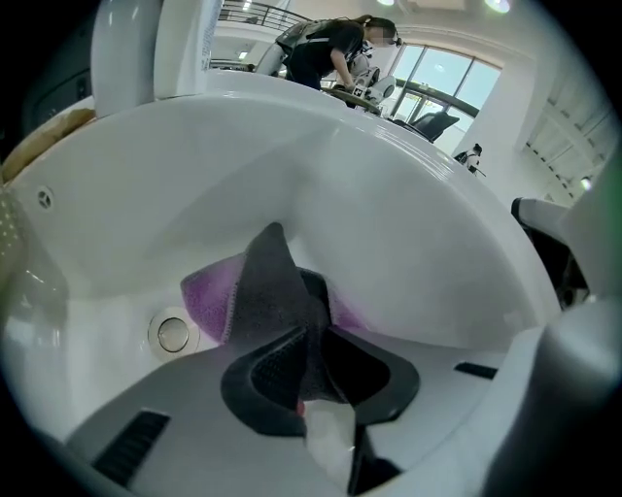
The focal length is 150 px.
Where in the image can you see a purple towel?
(210, 297)

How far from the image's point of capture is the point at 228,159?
99 mm

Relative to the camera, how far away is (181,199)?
0.095 metres

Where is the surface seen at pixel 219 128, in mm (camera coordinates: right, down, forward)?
(-68, -89, 76)

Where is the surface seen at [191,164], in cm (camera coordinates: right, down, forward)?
(-9.1, -6.6, 8.2)

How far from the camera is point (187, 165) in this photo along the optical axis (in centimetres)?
8.0

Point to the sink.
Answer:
[417, 243]

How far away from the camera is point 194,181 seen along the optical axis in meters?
0.093

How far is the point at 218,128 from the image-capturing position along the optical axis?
7.6 centimetres

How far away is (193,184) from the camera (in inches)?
3.73

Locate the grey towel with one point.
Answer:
(274, 276)

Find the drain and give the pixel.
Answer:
(173, 332)

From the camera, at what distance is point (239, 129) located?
86 millimetres

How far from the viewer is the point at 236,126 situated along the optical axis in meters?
0.083
